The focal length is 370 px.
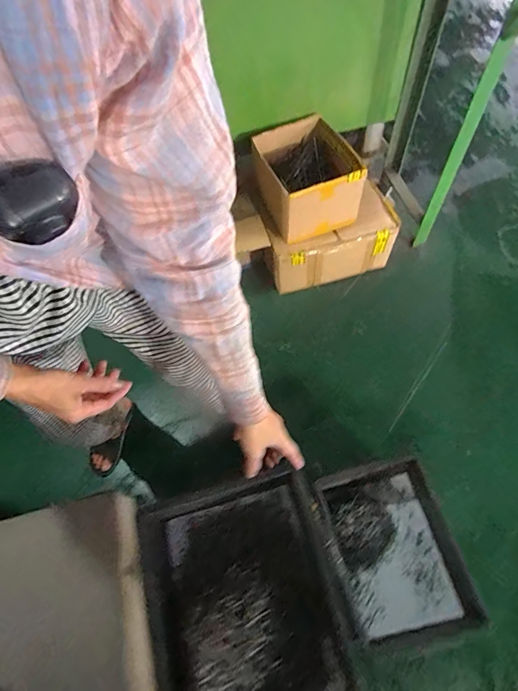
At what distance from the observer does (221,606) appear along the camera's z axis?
50.8 cm

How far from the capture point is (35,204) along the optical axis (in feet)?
0.66

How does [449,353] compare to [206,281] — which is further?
[449,353]

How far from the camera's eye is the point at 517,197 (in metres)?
1.51

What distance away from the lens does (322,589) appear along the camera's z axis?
0.59 metres

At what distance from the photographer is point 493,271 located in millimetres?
1395

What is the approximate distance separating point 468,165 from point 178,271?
1832mm

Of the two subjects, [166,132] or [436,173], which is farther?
[436,173]

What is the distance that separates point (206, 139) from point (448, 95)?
2.15 metres

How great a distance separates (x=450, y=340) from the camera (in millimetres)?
1267

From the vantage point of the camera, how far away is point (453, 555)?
83.7cm

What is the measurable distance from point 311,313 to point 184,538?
896mm

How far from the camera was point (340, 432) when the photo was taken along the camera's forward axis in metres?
1.12

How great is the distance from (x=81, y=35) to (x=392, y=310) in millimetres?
1302

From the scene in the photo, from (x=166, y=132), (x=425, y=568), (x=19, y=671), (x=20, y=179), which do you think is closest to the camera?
(x=20, y=179)

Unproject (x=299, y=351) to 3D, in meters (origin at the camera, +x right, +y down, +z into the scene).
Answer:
(0.139, 0.021, 1.269)

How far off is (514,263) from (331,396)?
892 millimetres

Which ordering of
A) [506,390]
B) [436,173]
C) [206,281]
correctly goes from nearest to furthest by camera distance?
[206,281] < [506,390] < [436,173]

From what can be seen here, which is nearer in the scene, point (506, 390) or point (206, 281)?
point (206, 281)

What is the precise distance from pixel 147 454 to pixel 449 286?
46.50 inches

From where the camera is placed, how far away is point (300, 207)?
3.649 ft

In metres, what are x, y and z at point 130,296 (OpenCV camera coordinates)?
(-0.166, -0.063, 0.484)

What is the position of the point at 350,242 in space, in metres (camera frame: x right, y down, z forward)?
(0.307, -0.344, 1.248)
